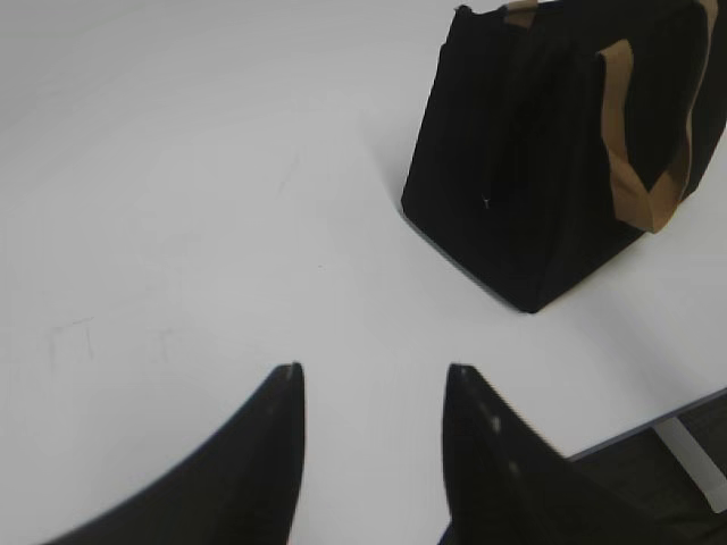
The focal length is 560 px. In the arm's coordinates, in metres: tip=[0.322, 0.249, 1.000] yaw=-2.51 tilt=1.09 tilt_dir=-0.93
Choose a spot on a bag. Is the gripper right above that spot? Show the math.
Bag: at (533, 158)
Where the gripper would land: below the image
Error right in the image ≈ 0.102 m
Error up in the image ≈ 0.238 m
Image right, in the arm's axes = (cos(yaw), sin(yaw)) = (cos(-2.51), sin(-2.51)) = (-0.807, -0.590)
Image up, in the arm's axes = (-sin(yaw), cos(yaw)) = (0.590, -0.807)
Move = error right × image right + error up × image up = 0.102 × (-0.807, -0.590) + 0.238 × (0.590, -0.807) = (0.058, -0.252) m
Goal = tip + move = (0.322, 0.249) + (0.058, -0.252) = (0.380, -0.003) m
Length of the move = √(0.058² + (-0.252)²) = 0.259 m
Lined up (within 0.02 m)? 0.259 ≥ 0.02, so no
